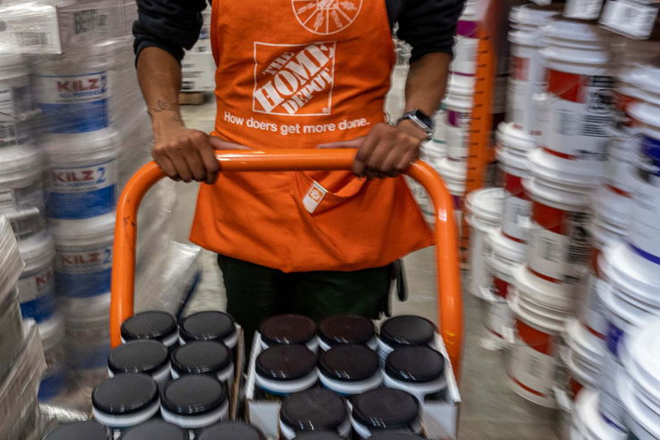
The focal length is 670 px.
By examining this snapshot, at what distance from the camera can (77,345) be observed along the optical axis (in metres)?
2.04

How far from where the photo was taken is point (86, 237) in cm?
194

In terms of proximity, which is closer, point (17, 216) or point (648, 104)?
point (648, 104)

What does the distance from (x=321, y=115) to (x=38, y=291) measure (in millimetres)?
1008

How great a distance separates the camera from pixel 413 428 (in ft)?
2.72

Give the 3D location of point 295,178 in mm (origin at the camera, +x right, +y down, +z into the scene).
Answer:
(-70, -82, 1341)

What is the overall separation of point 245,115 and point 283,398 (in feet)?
2.29

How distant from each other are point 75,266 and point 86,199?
0.21m

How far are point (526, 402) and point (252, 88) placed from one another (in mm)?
1442

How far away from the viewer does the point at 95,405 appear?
2.71 feet

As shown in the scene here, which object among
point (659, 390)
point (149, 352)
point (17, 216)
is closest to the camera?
point (659, 390)

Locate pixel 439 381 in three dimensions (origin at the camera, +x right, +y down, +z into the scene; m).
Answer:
(0.14, 0.22, 0.90)

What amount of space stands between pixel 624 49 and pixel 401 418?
0.96m

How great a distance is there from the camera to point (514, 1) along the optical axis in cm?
283

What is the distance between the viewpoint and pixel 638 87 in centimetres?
108

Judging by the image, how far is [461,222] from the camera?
3.15 meters

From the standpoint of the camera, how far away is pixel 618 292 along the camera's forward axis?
114 cm

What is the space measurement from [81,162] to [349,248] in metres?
0.93

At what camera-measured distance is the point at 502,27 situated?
2.82 meters

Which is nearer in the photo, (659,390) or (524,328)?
(659,390)

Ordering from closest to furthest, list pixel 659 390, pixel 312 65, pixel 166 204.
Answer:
pixel 659 390
pixel 312 65
pixel 166 204

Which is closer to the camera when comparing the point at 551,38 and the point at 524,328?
the point at 551,38

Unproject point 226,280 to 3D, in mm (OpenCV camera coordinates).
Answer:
(-240, 140, 1537)
